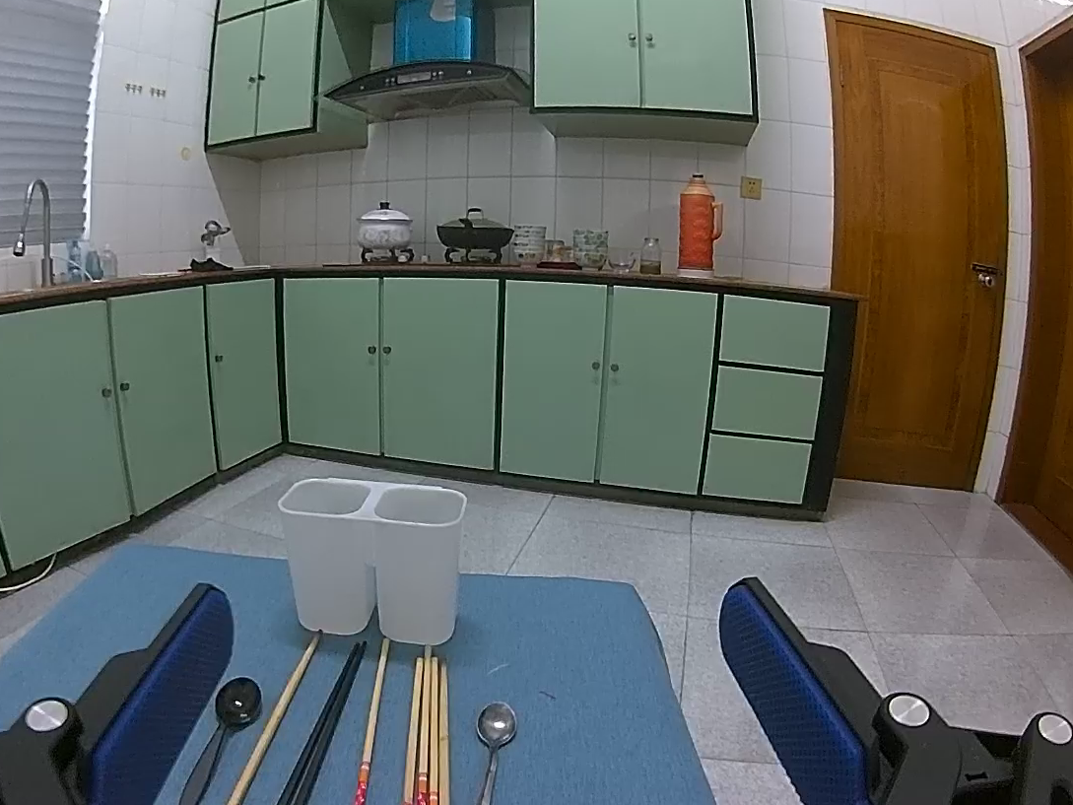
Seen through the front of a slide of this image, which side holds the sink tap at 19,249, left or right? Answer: left
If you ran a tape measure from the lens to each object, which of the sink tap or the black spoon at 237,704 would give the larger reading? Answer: the sink tap
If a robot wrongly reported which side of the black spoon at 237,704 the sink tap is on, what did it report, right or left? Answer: right
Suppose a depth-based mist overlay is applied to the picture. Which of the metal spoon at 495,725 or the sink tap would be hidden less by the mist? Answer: the metal spoon
